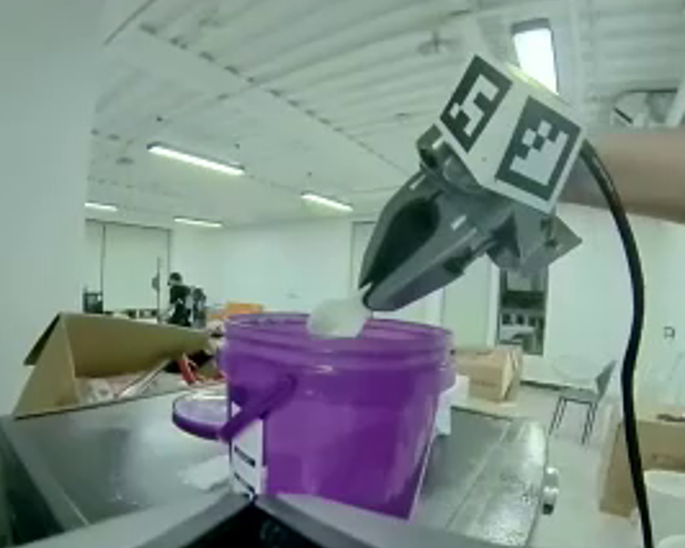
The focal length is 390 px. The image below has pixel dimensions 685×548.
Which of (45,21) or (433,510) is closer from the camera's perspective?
(433,510)

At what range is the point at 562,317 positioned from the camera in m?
4.573

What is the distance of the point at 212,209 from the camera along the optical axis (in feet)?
15.156

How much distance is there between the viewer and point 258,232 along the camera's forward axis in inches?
199.17

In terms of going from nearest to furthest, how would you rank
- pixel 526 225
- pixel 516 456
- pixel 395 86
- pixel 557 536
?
pixel 526 225 → pixel 516 456 → pixel 557 536 → pixel 395 86

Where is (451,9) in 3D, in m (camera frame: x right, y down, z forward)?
(0.582, -1.281, 1.756)

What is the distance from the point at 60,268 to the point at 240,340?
1417 mm

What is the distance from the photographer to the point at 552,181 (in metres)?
0.242

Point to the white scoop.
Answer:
(341, 317)

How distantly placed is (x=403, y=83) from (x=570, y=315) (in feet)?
10.976

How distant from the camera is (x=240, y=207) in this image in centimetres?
481.2

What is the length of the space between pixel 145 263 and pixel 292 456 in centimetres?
473.3

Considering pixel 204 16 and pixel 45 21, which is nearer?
pixel 45 21

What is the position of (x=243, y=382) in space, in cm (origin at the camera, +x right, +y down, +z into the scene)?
(-5.6, 6.4, 21.6)

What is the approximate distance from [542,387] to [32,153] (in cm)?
535.8

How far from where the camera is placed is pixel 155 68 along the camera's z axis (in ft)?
7.269

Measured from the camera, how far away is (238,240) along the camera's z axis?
4.983 m

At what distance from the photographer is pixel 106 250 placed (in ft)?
13.063
